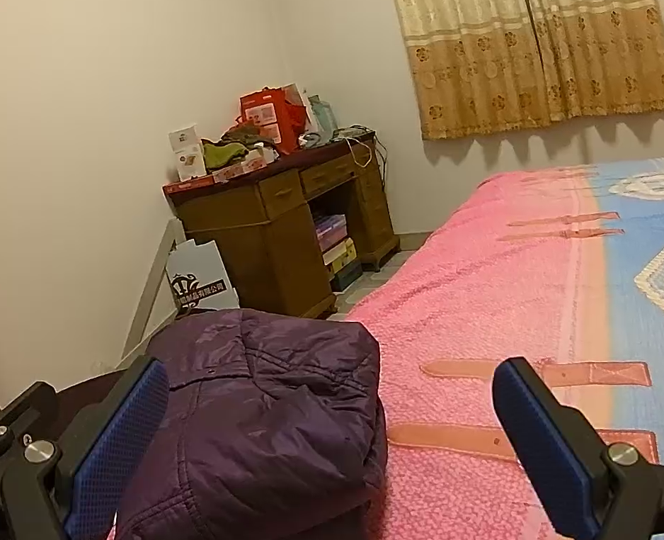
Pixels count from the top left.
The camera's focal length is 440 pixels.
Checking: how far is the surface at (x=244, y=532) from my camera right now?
0.27 m

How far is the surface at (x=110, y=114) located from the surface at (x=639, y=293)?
1.96 m

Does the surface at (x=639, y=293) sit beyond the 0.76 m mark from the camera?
No

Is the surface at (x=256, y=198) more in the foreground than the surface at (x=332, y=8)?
Yes

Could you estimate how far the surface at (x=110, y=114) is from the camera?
1.67 m

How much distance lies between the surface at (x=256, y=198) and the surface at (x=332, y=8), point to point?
1.39 m

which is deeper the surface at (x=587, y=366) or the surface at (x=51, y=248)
The surface at (x=51, y=248)

